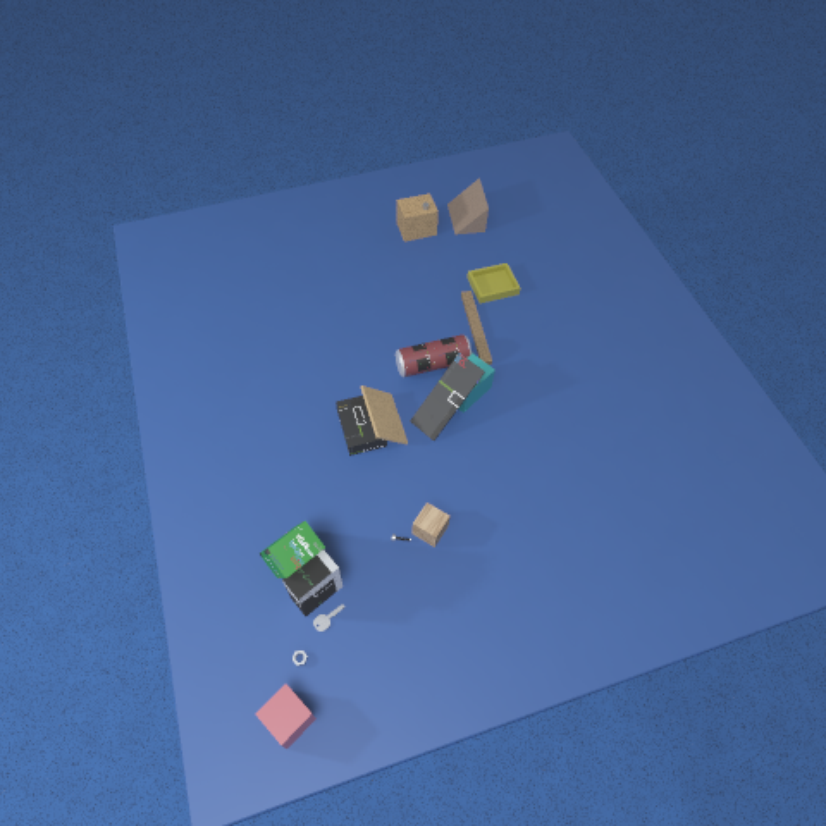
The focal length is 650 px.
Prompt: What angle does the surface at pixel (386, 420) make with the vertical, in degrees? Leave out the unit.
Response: 48

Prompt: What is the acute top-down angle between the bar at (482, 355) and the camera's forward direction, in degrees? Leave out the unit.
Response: 12

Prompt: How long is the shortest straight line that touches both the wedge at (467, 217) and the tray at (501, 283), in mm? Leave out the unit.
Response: 117

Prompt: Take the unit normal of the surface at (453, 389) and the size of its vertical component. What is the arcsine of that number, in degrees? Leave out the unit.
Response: 55

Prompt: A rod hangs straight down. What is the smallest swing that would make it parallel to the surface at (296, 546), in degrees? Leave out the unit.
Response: 66

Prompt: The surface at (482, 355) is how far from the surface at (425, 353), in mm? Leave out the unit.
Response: 119

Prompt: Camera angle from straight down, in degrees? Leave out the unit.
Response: 32

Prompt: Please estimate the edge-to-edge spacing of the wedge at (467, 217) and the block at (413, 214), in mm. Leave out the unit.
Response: 39

